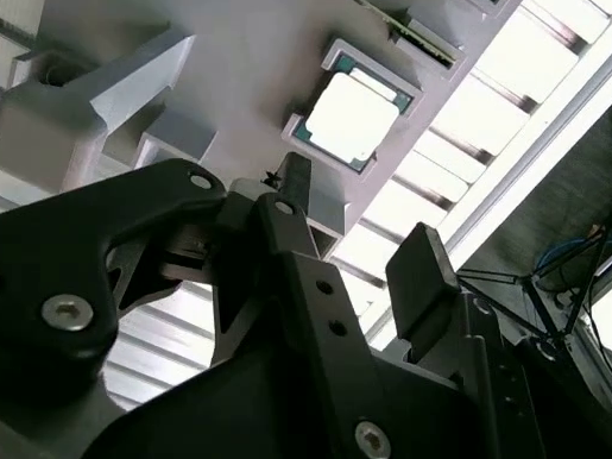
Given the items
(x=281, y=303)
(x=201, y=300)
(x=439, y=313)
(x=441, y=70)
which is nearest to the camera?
(x=281, y=303)

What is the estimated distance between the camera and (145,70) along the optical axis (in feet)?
0.693

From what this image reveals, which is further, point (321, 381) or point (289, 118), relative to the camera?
point (289, 118)

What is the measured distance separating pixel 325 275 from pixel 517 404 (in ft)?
0.137

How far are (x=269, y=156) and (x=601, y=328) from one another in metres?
1.346

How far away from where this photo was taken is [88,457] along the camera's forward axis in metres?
0.054

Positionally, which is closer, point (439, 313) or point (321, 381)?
point (321, 381)

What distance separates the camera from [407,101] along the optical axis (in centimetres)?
26.3

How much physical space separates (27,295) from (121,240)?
0.021 meters

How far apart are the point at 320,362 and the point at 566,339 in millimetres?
1129

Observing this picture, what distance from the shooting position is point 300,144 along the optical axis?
0.281m

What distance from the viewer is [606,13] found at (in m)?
0.252

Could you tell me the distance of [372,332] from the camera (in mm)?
383

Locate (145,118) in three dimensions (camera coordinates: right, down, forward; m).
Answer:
(-0.097, -0.068, 0.292)

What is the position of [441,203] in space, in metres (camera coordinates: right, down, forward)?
(0.092, -0.017, 0.319)

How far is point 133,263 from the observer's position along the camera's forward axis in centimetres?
9.6

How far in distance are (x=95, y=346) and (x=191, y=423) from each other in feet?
0.056

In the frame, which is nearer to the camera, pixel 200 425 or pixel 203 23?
pixel 200 425

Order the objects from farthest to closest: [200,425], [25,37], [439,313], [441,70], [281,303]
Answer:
1. [25,37]
2. [441,70]
3. [439,313]
4. [281,303]
5. [200,425]

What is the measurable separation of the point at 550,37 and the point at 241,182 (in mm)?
225

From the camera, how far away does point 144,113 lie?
0.290m

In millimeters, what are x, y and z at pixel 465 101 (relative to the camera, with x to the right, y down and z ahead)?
(95, -76, 280)

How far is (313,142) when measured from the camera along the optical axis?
27.9 centimetres
